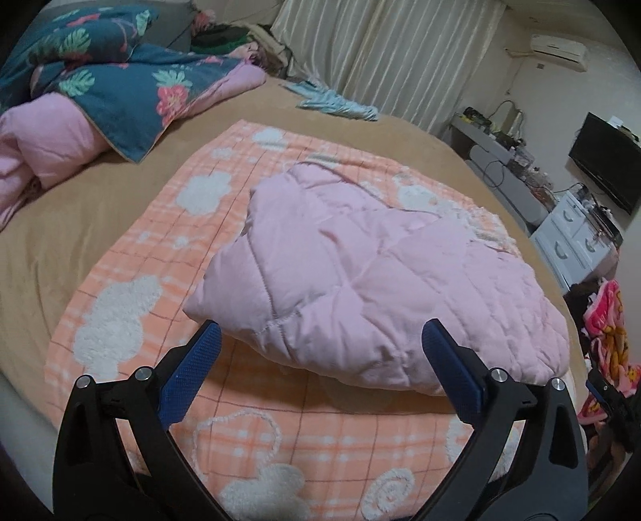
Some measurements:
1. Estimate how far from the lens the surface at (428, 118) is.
2.37 metres
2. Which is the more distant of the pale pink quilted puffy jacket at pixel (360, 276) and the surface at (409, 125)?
the surface at (409, 125)
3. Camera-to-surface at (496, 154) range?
1.73 metres
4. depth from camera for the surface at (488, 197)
0.95 metres
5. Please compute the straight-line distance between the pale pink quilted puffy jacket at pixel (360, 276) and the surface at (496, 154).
2.42 metres
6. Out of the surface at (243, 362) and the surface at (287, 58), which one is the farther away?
the surface at (287, 58)
